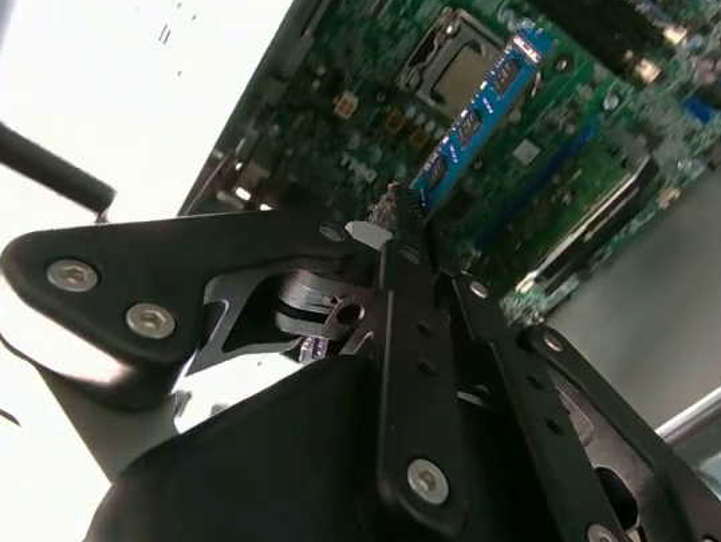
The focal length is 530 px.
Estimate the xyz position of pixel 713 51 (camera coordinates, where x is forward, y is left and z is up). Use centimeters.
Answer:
(29.0, -20.0, 12.4)

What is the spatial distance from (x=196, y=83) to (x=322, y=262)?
104 millimetres

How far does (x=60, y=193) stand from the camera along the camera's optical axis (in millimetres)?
201

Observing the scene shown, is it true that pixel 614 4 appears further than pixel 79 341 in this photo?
Yes

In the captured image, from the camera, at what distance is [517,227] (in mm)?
329

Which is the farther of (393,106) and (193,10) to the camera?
(393,106)

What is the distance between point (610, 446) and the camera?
0.102 m

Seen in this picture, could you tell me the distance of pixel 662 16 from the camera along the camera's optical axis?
0.263 meters

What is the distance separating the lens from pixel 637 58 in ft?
0.934

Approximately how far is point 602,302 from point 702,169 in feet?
0.346

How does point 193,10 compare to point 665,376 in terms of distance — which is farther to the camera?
point 665,376

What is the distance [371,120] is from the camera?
0.327 meters

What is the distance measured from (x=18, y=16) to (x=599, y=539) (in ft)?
0.685

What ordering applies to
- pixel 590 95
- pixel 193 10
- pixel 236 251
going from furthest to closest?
1. pixel 590 95
2. pixel 193 10
3. pixel 236 251

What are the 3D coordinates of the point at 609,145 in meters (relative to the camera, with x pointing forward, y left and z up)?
(0.294, -0.140, 0.071)

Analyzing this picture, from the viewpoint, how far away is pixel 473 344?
0.353 feet

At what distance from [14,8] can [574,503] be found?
205mm

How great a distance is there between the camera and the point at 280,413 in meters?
0.075

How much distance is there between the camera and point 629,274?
0.349 metres

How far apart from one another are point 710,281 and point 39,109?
0.333m

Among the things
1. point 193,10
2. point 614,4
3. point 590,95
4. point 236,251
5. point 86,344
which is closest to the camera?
point 86,344

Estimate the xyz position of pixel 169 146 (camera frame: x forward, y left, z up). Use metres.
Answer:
(0.192, 0.069, 0.045)

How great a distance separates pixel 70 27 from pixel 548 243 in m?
0.241
